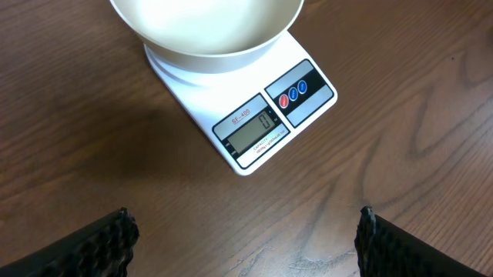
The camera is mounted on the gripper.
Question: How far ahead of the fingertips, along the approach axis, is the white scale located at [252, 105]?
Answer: about 7.5 inches

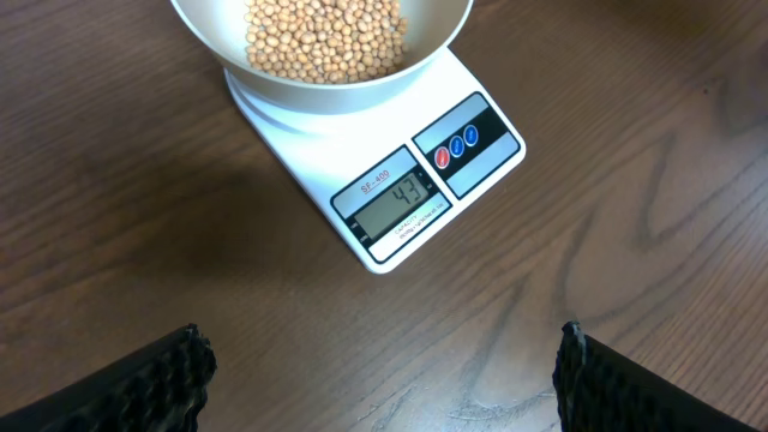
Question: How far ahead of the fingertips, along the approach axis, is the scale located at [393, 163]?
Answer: about 7.4 inches

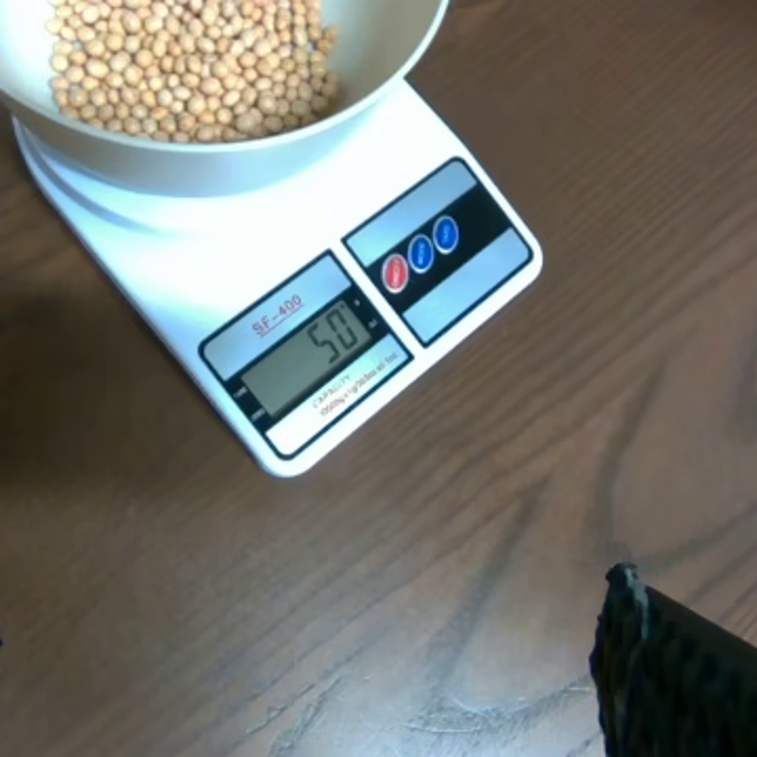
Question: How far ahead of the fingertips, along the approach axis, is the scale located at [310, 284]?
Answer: about 7.4 inches

